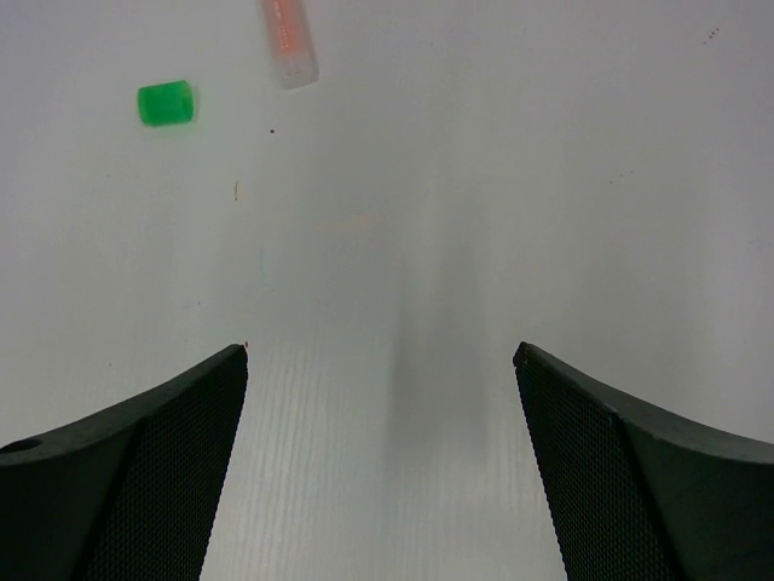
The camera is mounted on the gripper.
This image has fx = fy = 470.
Input: One person says the bright green cap at [165, 103] is left of the orange pen at [286, 18] in the camera view; another says right. Which word did the correct person use: right or left?
Output: left
Input: A cursor meant for the bright green cap at [165, 103] was placed on the orange pen at [286, 18] by mistake. Which direction, as seen in this photo, corrects it: right or left?
Output: left
